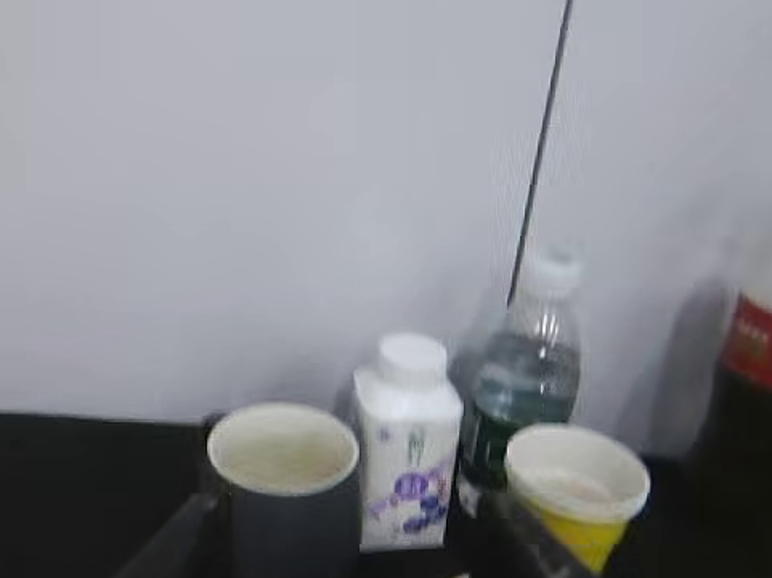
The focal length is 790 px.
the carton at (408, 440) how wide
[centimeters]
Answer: 5.4
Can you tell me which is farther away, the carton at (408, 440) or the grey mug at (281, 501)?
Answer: carton
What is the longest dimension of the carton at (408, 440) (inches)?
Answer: 5.0
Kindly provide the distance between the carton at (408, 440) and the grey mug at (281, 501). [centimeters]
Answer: 9.2
